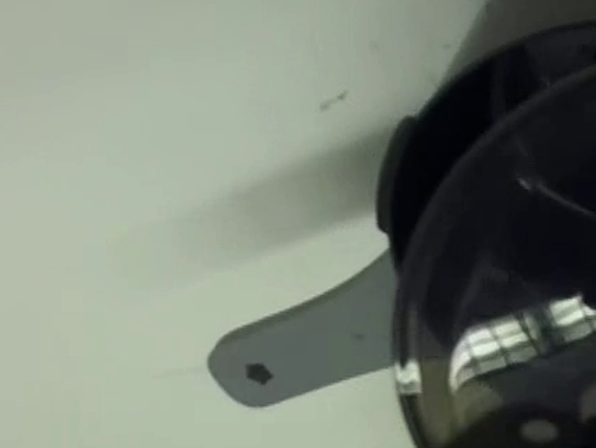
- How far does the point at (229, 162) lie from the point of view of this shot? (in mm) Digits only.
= 351
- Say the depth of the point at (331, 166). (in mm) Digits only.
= 340
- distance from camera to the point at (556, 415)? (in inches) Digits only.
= 4.7
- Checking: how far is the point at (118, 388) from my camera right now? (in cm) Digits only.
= 42.8
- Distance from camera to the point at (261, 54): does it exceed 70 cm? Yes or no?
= no
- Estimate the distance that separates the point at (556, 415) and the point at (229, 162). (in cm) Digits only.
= 24.2
